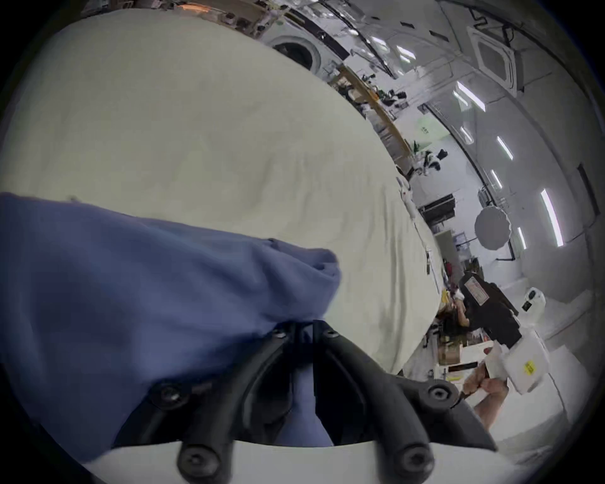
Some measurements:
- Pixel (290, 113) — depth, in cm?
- About 23.0 centimeters.
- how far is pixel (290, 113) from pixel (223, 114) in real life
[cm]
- About 13.0 centimeters.
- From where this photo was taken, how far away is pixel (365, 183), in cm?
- About 34.6 centimeters.
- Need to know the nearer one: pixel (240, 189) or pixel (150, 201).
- Pixel (150, 201).
